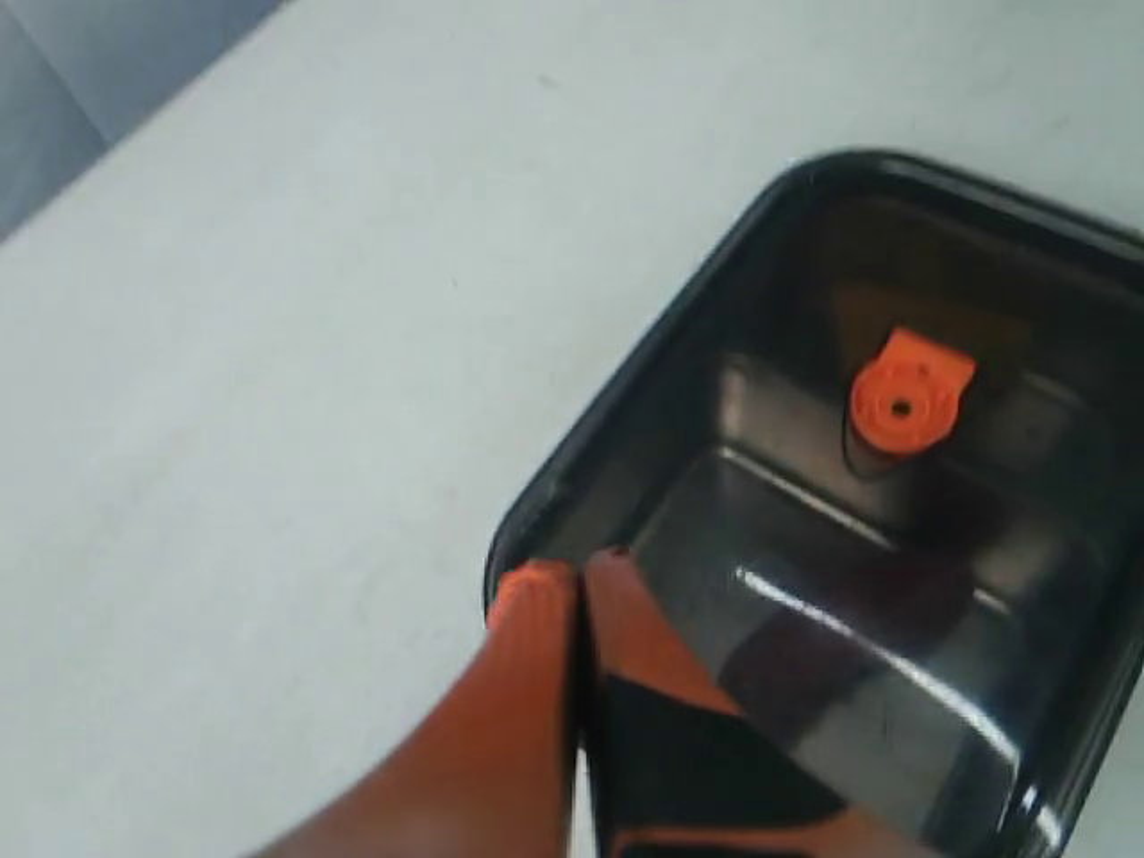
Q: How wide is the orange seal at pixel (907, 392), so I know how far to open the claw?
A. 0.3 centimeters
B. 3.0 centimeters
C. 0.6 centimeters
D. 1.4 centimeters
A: B
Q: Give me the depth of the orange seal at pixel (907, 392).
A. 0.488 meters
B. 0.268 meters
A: B
